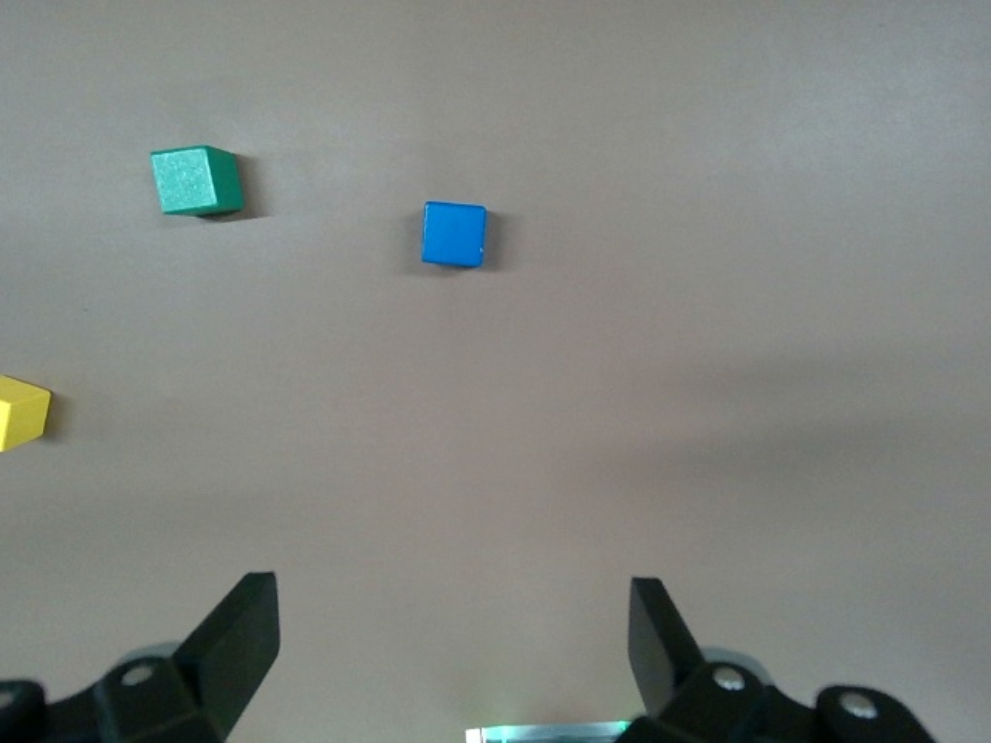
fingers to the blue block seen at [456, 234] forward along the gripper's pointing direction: 34.2 centimetres.
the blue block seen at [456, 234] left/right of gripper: Left.
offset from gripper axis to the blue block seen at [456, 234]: 2.1 centimetres to the left, then 13.4 centimetres up.
